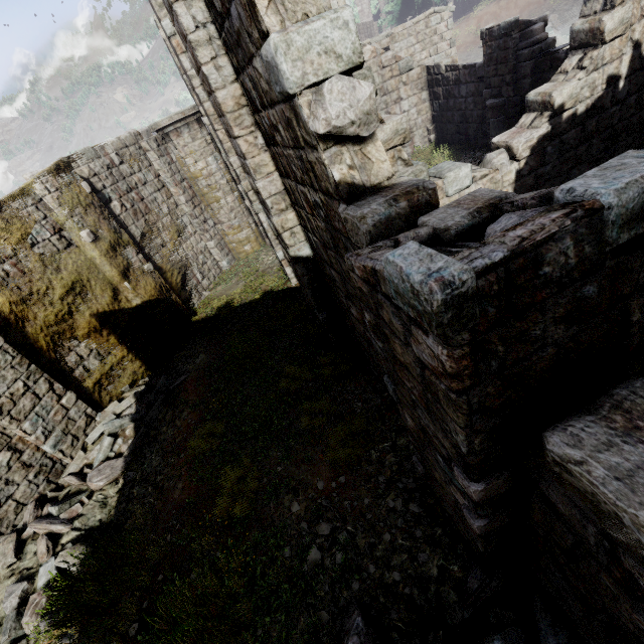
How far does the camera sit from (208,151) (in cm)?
1316

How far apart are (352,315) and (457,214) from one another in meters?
3.41

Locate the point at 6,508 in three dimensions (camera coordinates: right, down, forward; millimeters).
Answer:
(-7042, 4167, 7188)

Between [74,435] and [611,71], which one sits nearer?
[611,71]

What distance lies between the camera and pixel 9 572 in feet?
21.0

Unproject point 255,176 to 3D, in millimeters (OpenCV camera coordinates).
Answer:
(-1137, -2471, 5473)

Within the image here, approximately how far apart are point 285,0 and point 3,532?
10.9m

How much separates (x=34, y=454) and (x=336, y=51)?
10279 millimetres

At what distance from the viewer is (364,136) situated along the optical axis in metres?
2.97

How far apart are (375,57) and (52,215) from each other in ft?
44.1

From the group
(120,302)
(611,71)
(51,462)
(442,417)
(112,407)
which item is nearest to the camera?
(442,417)

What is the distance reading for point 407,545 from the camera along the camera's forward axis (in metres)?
4.46

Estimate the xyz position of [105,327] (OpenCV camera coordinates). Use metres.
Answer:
(-6.54, 0.17, 9.72)

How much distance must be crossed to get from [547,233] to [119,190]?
42.8ft

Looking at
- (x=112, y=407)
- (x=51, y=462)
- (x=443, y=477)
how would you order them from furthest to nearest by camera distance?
(x=112, y=407), (x=51, y=462), (x=443, y=477)

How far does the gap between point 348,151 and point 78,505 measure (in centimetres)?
918

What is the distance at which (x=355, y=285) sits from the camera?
2641mm

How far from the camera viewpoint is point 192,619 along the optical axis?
4.35 m

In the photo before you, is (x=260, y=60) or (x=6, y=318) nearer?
(x=260, y=60)

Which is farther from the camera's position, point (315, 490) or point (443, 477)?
point (315, 490)

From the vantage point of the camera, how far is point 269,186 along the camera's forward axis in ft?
18.3

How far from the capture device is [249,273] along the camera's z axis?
44.4 feet

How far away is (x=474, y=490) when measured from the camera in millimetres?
2297
